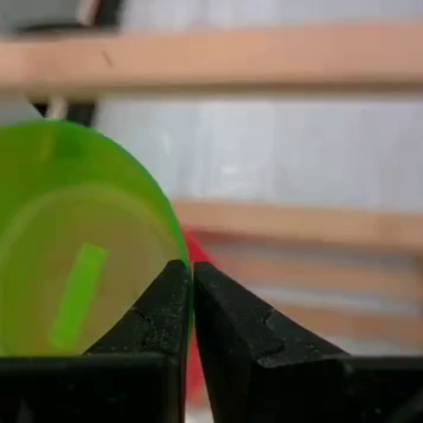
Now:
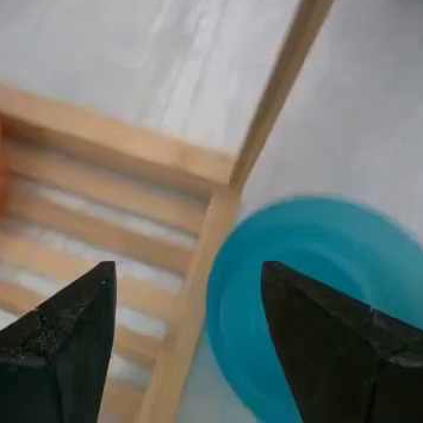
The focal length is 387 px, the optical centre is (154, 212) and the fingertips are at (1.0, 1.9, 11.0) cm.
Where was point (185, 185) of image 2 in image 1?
[399, 256]
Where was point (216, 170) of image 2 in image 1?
out of view
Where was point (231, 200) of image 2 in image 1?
out of view
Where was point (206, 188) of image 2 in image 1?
out of view
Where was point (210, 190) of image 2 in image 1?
out of view
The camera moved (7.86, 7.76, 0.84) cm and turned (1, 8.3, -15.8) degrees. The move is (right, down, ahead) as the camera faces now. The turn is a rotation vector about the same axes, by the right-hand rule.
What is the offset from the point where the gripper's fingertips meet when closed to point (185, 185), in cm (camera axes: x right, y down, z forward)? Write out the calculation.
Same point in image 1: (399, 256)
Lens distortion: small
Corrected for the turn = (399, 256) rotated by (-1, -8.3, 15.8) degrees = (308, 313)
Disparity in y = 313 - 185 = 128 px
Pixels from centre = 313 - 212 = 101 px
Depth = (focal length · move down - pixels from centre · move ahead) / disparity = (387 · 7.76 - 101 · 0.84) / 128 = (3003.12 - 84.84) / 128 = 2918.28 / 128 = 22.8 cm
Right of the camera = (x - centre x) · depth / focal length = (185 - 154) · 22.8 / 387 = 1.8 cm
Down from the camera = (y - centre y) · depth / focal length = (185 - 212) · 22.8 / 387 = -1.6 cm
From the fingertips = (right, down, depth) - fingertips = (1.8, -1.6, 22.8) - (1.0, 1.9, 11.0) = (0.8, -3.5, 11.8) cm
Between the fingers? no
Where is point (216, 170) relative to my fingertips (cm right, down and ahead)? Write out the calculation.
Same point in image 1: out of view, so can't triangulate
Depth ≈ 22.2 cm
Right of the camera = (x - centre x) · depth / focal length = (216 - 154) · 22.2 / 387 = 3.6 cm
Down from the camera = (y - centre y) · depth / focal length = (170 - 212) · 22.2 / 387 = -2.4 cm
From the fingertips = (right, down, depth) - fingertips = (3.6, -2.4, 22.2) - (1.0, 1.9, 11.0) = (2.6, -4.3, 11.2) cm
Between the fingers? no
